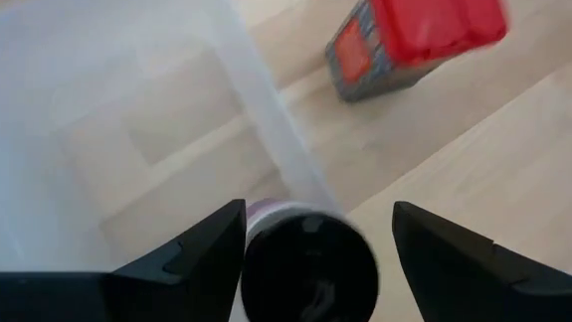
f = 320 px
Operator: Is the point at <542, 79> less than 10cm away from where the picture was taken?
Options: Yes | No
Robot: No
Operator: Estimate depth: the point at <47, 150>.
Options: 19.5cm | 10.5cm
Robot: 19.5cm
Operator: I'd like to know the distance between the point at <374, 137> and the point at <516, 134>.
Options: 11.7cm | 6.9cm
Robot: 11.7cm
